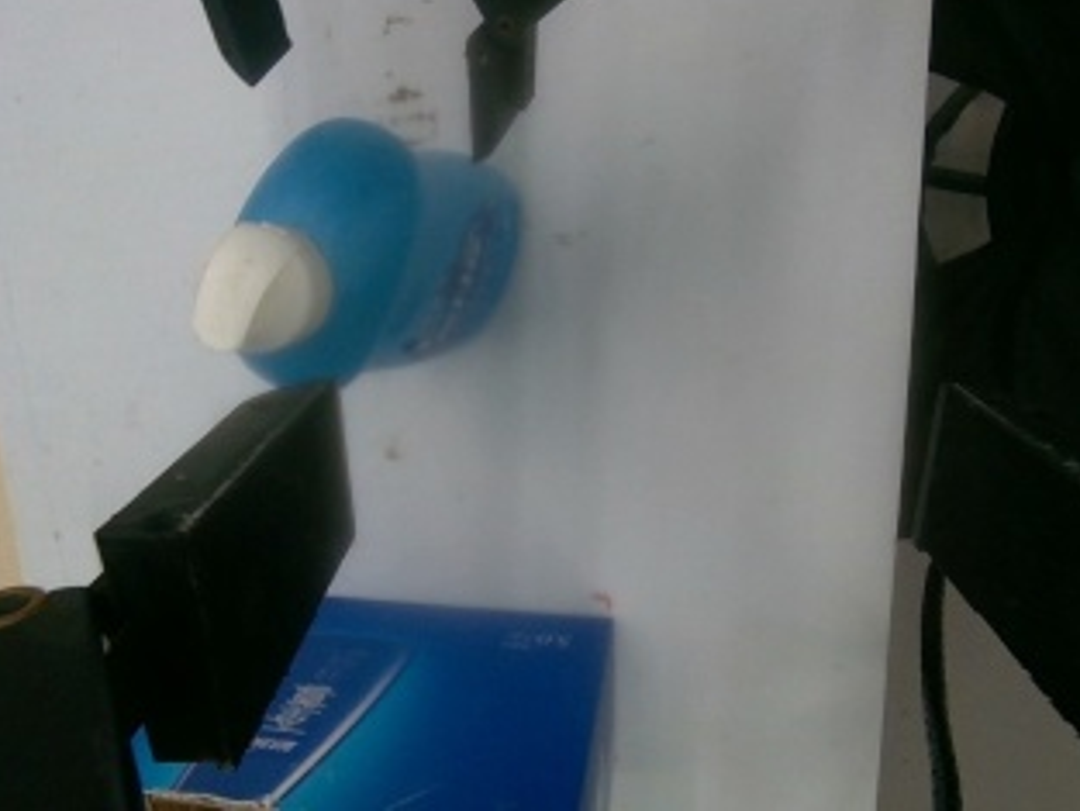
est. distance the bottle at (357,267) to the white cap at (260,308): 3 centimeters.
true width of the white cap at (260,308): 3 centimeters.
